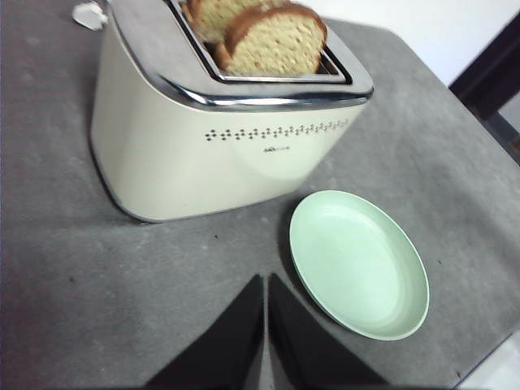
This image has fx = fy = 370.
What offset, measured in the gripper's frame, separates the fingertips from the toaster?
5.9 cm left, 1.1 cm up, 17.9 cm forward

Could you tell me the side and height adjustment to line the gripper up with the bread near column 271, row 40?
0.4 cm right, 8.4 cm up

Along the gripper's pointing direction, how far is the fingertip plane from the plate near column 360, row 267?
Approx. 31.1 cm

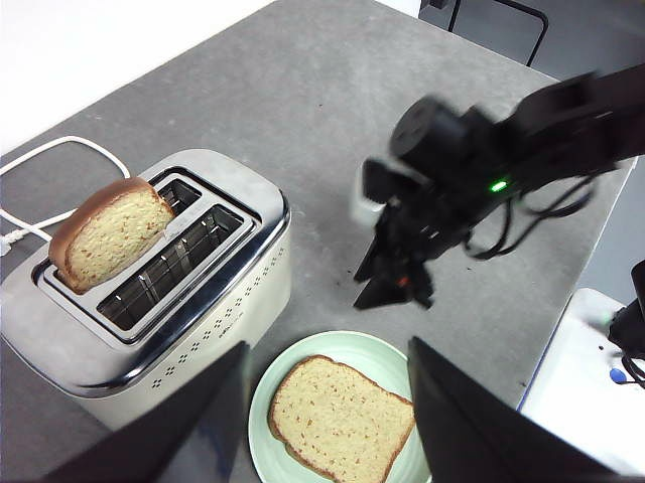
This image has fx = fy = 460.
What offset, measured in the gripper's frame, separates the fingertips from the bread near column 339, row 423?
0.8 cm right, 27.2 cm down, 27.5 cm forward

Could you tell me the side and height adjustment to line the gripper up with the plate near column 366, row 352?
4.3 cm right, 24.9 cm down

Along the gripper's pointing direction, how far is the fingertip plane from the toaster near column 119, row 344?
Approx. 19.5 cm

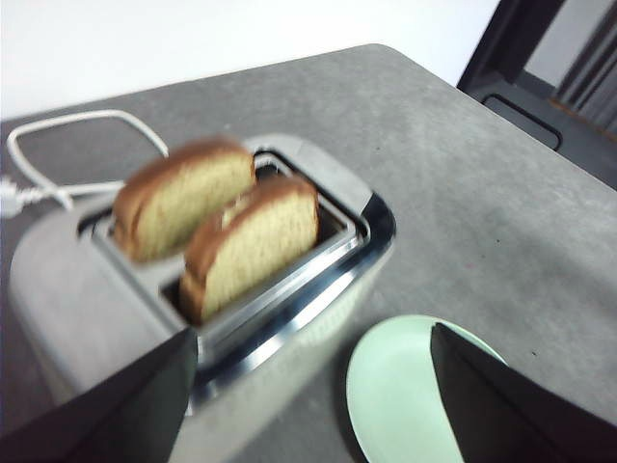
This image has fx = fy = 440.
What offset, measured in the gripper's frame, separates the fingertips from the plate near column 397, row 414?
7.9 cm right, 24.8 cm down, 23.7 cm forward

Along the gripper's pointing direction, how far is the fingertip plane from the bread near column 168, row 198?
Approx. 15.4 cm

